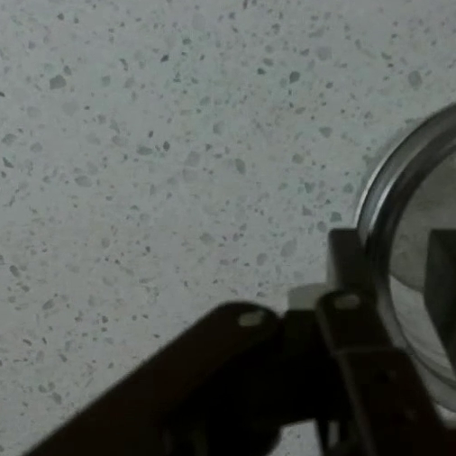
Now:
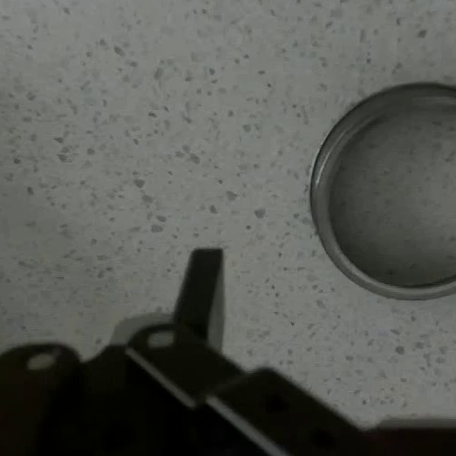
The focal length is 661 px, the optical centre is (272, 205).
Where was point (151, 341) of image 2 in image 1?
on the gripper
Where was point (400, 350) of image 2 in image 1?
out of view
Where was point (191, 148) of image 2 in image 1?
[57, 386]
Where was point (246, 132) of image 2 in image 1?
hidden
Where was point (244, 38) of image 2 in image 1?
[148, 299]
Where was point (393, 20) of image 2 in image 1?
hidden
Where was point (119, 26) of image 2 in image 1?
[23, 248]
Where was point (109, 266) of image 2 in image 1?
out of view
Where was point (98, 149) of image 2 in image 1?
out of view
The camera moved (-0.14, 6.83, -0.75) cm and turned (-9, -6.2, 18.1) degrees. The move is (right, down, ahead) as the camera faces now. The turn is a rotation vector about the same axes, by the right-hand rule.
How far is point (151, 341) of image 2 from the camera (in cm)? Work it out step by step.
Match in image 1: it moves with the camera, so can't triangulate
Depth ≈ 11.4 cm
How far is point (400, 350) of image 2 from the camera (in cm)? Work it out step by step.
Match in image 1: out of view, so can't triangulate
Depth ≈ 30.6 cm
